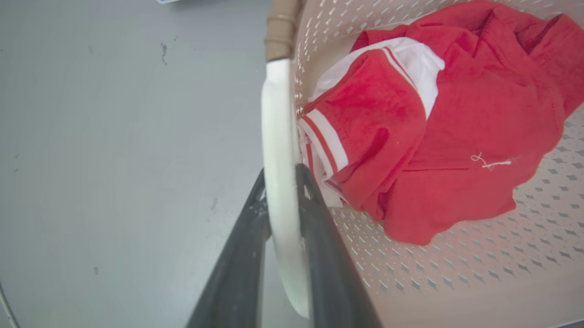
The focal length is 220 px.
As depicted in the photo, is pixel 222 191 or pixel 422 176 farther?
pixel 222 191

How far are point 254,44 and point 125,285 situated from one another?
49.7 centimetres

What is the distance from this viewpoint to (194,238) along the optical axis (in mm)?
390

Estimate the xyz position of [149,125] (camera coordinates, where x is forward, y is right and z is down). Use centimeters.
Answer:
(40.3, -25.6, -5.9)

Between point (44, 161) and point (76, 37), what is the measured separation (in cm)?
25.5

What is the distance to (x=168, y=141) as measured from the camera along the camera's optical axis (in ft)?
1.31

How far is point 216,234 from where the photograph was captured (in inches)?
15.29

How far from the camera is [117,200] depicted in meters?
0.40

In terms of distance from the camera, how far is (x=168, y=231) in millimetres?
394

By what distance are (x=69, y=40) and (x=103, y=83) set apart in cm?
12.7

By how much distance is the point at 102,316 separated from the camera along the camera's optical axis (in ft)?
1.29

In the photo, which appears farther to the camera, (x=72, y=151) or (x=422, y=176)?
(x=72, y=151)

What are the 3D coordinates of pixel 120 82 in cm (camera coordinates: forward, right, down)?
(41.0, -31.9, -14.2)

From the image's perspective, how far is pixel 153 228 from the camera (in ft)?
1.30

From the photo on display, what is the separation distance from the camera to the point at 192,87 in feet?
1.31

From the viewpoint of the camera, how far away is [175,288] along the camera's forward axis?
38.8 centimetres

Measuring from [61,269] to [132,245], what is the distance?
161 millimetres

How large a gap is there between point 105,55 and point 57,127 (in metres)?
0.17

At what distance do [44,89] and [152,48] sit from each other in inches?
9.65

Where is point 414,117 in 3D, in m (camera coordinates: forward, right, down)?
(0.163, 0.092, -0.030)
